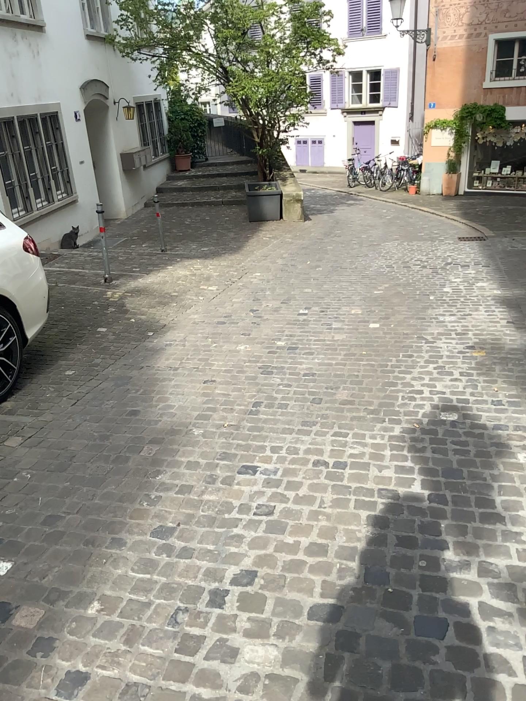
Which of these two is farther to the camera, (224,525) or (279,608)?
(224,525)

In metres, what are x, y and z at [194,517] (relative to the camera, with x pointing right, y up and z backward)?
(-0.28, -0.74, -2.46)

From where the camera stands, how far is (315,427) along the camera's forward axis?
3.19m

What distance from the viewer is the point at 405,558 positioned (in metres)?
2.13

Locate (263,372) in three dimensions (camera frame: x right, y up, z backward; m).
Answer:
(0.01, -0.20, -3.99)

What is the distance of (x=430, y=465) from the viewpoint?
8.92 ft

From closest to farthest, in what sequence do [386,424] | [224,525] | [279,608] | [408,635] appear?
[408,635] < [279,608] < [224,525] < [386,424]

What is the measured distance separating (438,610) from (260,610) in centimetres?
58

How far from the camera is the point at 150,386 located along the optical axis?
388 cm

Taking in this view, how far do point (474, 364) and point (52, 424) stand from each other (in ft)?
8.88

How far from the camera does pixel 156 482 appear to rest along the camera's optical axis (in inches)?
108

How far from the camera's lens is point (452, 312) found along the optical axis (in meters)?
4.99

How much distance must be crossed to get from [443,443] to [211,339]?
2.29 metres

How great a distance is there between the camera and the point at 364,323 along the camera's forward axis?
486cm

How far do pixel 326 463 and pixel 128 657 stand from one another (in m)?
1.31

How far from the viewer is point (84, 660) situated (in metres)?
1.80

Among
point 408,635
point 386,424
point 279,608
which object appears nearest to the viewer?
point 408,635

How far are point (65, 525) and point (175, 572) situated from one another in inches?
23.5

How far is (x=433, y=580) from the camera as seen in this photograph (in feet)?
6.62

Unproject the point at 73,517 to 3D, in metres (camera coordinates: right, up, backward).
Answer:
(-0.81, -0.75, -2.51)

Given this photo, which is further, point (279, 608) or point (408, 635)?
point (279, 608)

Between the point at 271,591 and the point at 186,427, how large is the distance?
1.40 metres
